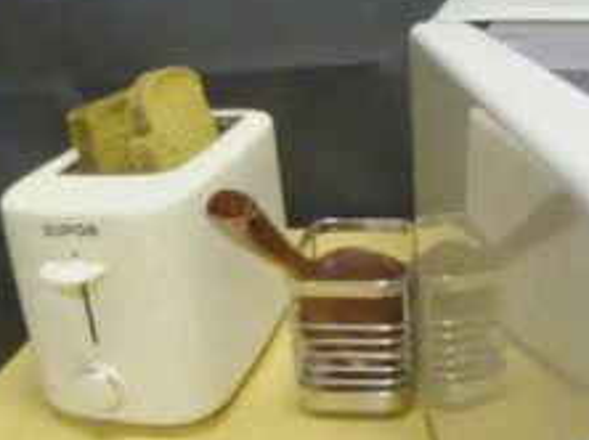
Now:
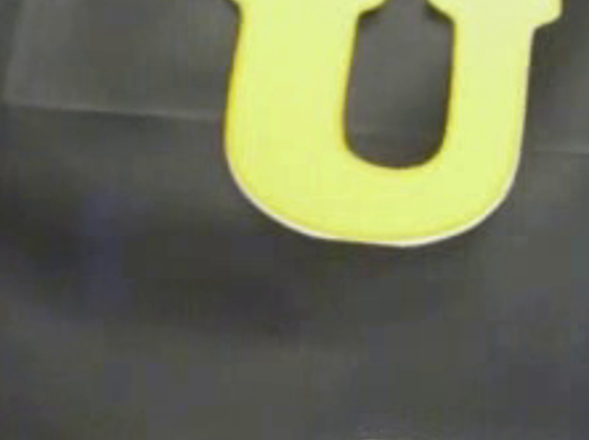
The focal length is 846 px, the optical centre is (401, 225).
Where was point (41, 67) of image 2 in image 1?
out of view
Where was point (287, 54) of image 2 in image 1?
out of view
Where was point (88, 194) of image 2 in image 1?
out of view
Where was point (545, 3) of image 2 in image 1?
out of view
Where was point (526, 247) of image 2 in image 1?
out of view
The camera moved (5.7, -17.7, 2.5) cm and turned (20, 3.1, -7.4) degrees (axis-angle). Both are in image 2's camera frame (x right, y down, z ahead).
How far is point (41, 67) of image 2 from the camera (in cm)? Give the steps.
Match in image 1: out of view, so can't triangulate
Depth by eye ≈ 79.8 cm
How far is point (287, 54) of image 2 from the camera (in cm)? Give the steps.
Match in image 1: out of view, so can't triangulate
Depth by eye ≈ 83.2 cm
